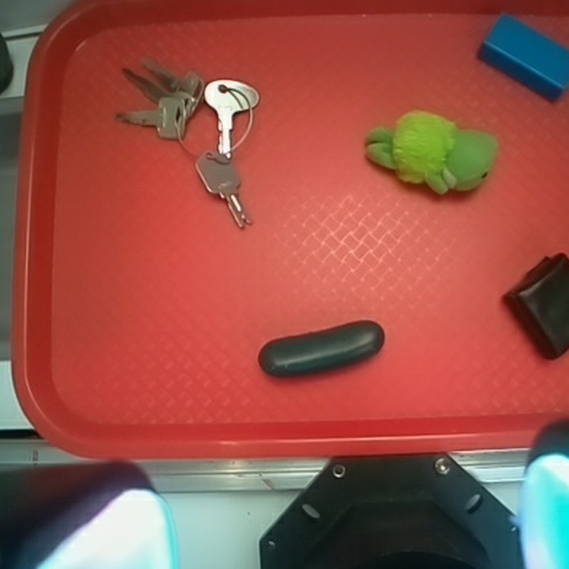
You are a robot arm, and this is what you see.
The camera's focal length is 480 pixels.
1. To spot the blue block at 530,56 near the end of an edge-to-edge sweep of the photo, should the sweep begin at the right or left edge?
Left
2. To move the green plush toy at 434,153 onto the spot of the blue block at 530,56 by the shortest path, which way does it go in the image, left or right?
Right
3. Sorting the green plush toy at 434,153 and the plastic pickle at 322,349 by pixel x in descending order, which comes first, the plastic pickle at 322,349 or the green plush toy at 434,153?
The green plush toy
